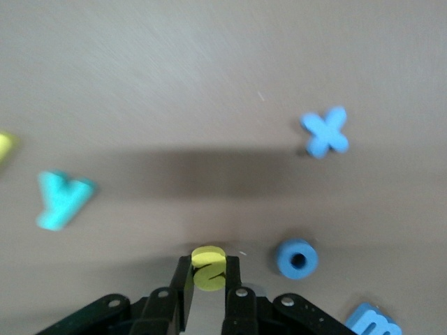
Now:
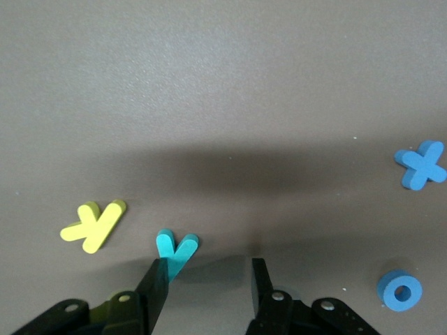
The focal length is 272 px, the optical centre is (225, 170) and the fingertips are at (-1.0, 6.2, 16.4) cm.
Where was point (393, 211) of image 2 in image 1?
[295, 178]
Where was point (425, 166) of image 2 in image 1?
[328, 133]
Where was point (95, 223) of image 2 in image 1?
out of view
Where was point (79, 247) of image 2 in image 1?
out of view
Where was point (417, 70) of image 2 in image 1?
[326, 44]
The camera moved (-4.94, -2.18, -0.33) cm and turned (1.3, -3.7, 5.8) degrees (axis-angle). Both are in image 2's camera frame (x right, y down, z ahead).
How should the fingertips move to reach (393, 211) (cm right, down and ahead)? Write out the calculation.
In image 1: (295, 178)
Lens distortion: small
Without the rotation = (295, 178) rotated by (-1.3, 3.7, -5.8) degrees = (315, 176)
Parallax in x = 315 - 393 = -78 px
Pixels from centre = 315 - 225 = 90 px
Depth = (focal length * move right - pixels from centre * move ahead) / parallax = (272 * (-4.94) - 90 * (-0.33)) / (-78) = (-1343.68 - (-29.7)) / (-78) = -1313.98 / (-78) = 16.8 cm
Right of the camera = (x - centre x) * depth / focal length = (393 - 225) * 16.8 / 272 = 10.4 cm
Down from the camera = (y - centre y) * depth / focal length = (211 - 170) * 16.8 / 272 = 2.5 cm
From the fingertips = (right, down, depth) - fingertips = (10.4, 2.5, 16.8) - (-1.0, 6.2, 16.4) = (11.4, -3.7, 0.4) cm
Between the fingers? no
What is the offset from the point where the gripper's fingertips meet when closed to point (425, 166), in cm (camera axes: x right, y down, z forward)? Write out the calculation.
In image 1: (328, 133)
Lens distortion: small
Without the rotation = (328, 133) rotated by (-1.3, 3.7, -5.8) degrees = (344, 127)
Parallax in x = 344 - 425 = -81 px
Pixels from centre = 344 - 225 = 119 px
Depth = (focal length * move right - pixels from centre * move ahead) / parallax = (272 * (-4.94) - 119 * (-0.33)) / (-81) = (-1343.68 - (-39.27)) / (-81) = -1304.41 / (-81) = 16.1 cm
Right of the camera = (x - centre x) * depth / focal length = (425 - 225) * 16.1 / 272 = 11.8 cm
Down from the camera = (y - centre y) * depth / focal length = (166 - 170) * 16.1 / 272 = -0.2 cm
From the fingertips = (right, down, depth) - fingertips = (11.8, -0.2, 16.1) - (-1.0, 6.2, 16.4) = (12.8, -6.4, -0.3) cm
Between the fingers? no
